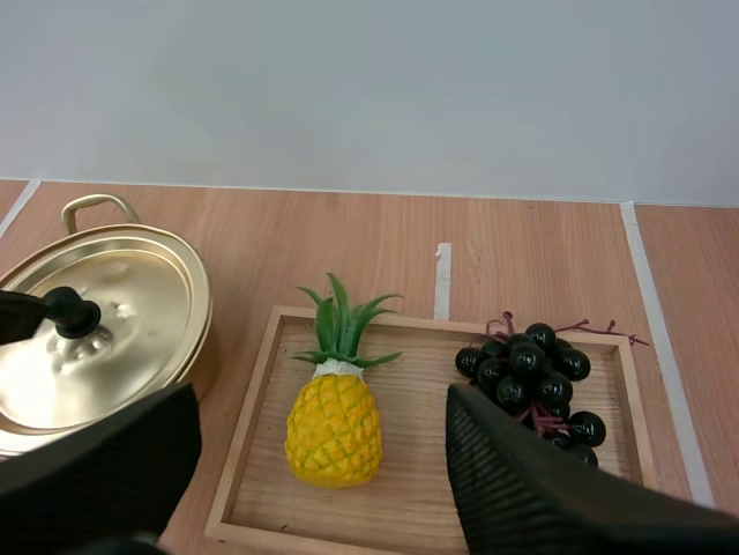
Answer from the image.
camera to point (597, 497) longer than camera to point (82, 127)? (yes/no)
No

Tell me the distance from the camera to point (467, 271). In inches, please. Answer in a sentence.
It's about 15.0 inches away.

I need the actual distance from point (491, 505) to point (597, 497), not the on-screen one. In inches, please. Tell me briefly.
Roughly 1.0 inches in a straight line.

